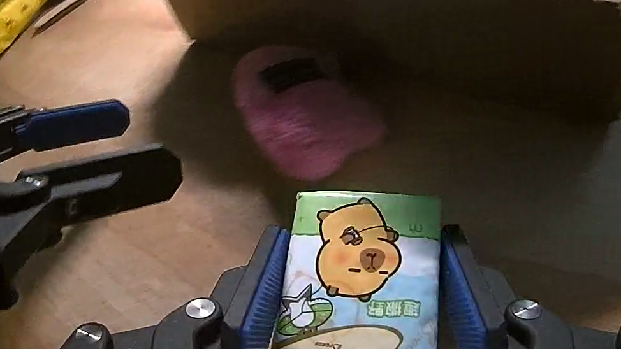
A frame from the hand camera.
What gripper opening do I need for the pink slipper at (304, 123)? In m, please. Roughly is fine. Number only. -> 0.04
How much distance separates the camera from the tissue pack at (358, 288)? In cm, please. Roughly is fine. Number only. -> 10
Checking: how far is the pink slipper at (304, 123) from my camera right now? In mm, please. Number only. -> 140
